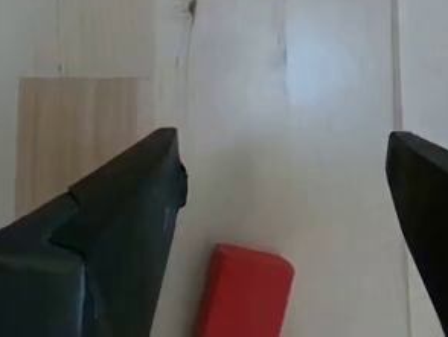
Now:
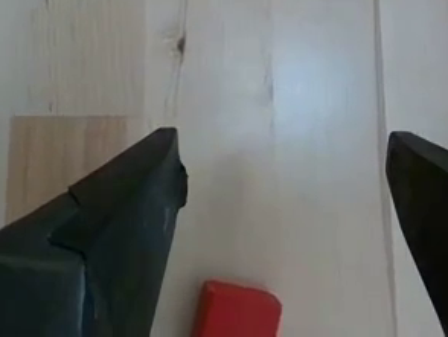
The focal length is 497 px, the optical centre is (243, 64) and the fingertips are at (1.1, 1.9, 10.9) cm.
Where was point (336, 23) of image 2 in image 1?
out of view
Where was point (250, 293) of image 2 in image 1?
[262, 257]
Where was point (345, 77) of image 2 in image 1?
[360, 40]
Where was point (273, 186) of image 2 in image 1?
[287, 150]
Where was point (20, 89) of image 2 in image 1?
[28, 50]
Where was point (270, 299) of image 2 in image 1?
[282, 264]
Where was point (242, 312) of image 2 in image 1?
[253, 277]
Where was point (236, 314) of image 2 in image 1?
[248, 280]
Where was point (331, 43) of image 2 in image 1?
[346, 6]
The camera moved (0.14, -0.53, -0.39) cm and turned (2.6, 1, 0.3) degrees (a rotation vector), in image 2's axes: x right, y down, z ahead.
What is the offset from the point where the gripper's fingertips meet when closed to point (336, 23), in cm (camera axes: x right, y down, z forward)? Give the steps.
Same point in image 1: out of view, so can't triangulate
Depth: about 18.9 cm
Right of the camera = (x - centre x) * depth / focal length = (336 - 243) * 18.9 / 497 = 3.5 cm
Down from the camera = (y - centre y) * depth / focal length = (23 - 64) * 18.9 / 497 = -1.6 cm
Offset = (right, down, depth) - fingertips = (3.5, -1.6, 18.9) - (1.1, 1.9, 10.9) = (2.4, -3.5, 8.0) cm
If I closed now, would that point be between the fingertips? no
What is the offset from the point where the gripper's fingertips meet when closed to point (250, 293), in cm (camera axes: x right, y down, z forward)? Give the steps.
Same point in image 1: (262, 257)
Lens distortion: small, but there's too little parallax to triangulate reliably
Depth: about 15.9 cm
Right of the camera = (x - centre x) * depth / focal length = (250 - 243) * 15.9 / 497 = 0.2 cm
Down from the camera = (y - centre y) * depth / focal length = (293 - 64) * 15.9 / 497 = 7.3 cm
Offset = (right, down, depth) - fingertips = (0.2, 7.3, 15.9) - (1.1, 1.9, 10.9) = (-0.9, 5.4, 5.0) cm
If I closed now, would that point be between the fingertips? no
